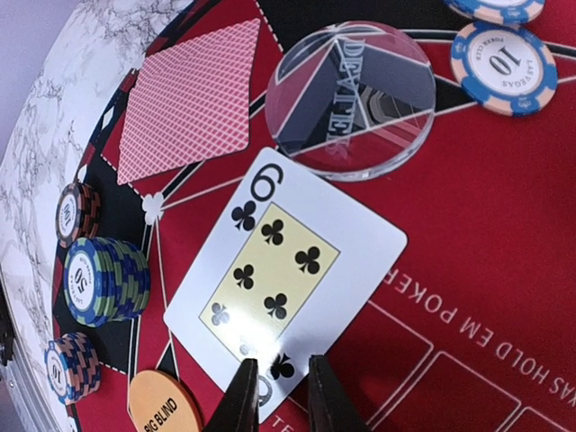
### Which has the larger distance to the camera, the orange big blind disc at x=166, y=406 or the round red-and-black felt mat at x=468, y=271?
the orange big blind disc

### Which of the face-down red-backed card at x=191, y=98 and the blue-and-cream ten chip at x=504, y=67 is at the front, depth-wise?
the blue-and-cream ten chip

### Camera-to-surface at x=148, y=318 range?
0.132 m

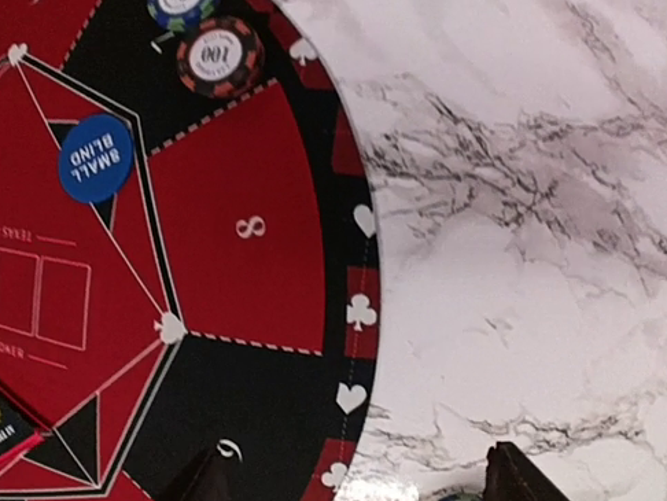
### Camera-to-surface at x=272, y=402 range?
0.219 m

